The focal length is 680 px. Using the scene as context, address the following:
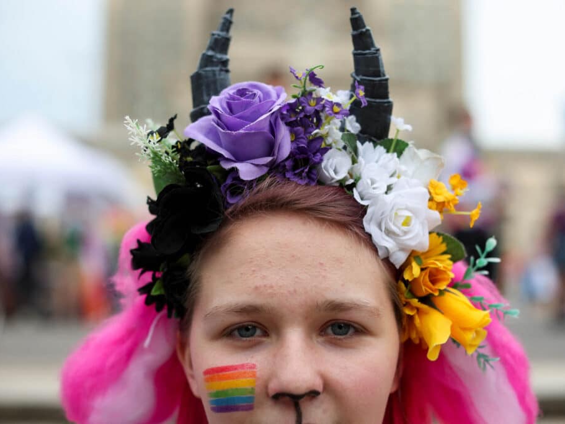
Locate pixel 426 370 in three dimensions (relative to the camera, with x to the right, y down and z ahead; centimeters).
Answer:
(39, 43, 183)

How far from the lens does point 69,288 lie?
32.5ft

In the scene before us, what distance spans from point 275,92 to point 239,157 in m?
0.20

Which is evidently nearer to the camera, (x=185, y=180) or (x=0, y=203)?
(x=185, y=180)

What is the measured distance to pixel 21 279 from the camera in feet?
32.5

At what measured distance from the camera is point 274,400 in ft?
4.82

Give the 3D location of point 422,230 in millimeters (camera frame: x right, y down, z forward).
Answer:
(339, 45, 1643)

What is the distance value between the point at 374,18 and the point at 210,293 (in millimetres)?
30160

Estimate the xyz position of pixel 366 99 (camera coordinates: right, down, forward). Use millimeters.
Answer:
(221, -294, 1778)

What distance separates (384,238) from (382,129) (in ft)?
1.13

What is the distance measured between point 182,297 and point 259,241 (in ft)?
0.92

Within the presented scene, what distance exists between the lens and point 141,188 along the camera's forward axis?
53.9ft

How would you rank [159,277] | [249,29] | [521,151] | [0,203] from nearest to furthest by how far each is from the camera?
[159,277] < [0,203] < [521,151] < [249,29]

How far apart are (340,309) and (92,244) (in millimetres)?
8888

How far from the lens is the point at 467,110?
5.41m

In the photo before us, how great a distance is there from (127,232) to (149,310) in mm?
230

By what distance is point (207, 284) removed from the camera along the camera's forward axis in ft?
5.29

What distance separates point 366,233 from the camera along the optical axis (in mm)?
1630

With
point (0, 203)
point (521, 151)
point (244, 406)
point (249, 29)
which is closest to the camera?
point (244, 406)

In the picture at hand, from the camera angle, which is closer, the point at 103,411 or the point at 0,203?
the point at 103,411

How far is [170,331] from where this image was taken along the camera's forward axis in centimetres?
191

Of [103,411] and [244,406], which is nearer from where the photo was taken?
[244,406]

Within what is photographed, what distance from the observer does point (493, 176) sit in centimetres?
610
